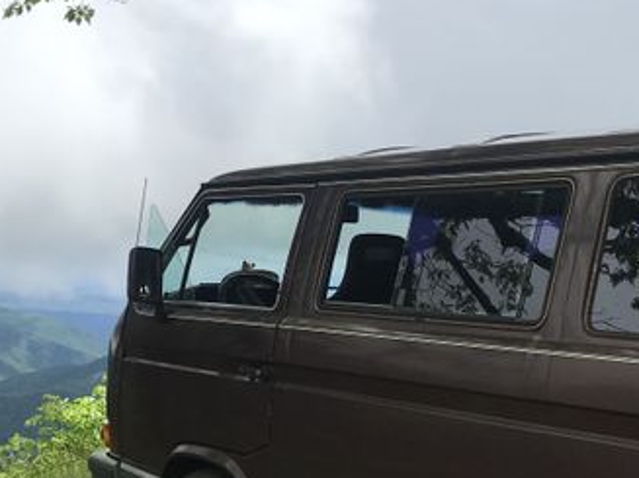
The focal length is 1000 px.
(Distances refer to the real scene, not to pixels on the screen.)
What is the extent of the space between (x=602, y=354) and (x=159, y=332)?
8.66 ft

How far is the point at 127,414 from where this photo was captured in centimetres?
535

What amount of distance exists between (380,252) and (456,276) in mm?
505

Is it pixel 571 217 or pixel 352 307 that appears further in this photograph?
pixel 352 307

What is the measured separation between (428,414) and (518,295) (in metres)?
0.56

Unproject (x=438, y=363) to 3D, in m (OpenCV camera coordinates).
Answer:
(0.44, 0.46, 3.63)

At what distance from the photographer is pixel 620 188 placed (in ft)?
10.8

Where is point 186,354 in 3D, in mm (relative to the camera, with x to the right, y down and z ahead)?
(-666, 581, 4951)

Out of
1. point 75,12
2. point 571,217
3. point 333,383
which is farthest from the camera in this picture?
point 75,12

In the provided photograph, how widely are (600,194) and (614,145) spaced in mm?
166

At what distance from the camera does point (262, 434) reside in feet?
14.5

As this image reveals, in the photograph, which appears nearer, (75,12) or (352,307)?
(352,307)

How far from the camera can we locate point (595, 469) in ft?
10.1

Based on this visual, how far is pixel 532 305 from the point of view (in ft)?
11.3

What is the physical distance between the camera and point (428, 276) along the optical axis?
12.8ft

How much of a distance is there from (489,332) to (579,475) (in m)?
0.61

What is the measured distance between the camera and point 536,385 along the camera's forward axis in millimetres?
3290

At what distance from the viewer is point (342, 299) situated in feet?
14.0

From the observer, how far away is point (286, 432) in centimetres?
430

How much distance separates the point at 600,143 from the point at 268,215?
1932 mm

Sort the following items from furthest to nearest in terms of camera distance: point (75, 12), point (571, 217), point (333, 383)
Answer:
point (75, 12) > point (333, 383) > point (571, 217)

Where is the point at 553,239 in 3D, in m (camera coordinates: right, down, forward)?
(0.81, 0.00, 3.44)

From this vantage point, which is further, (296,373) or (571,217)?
(296,373)
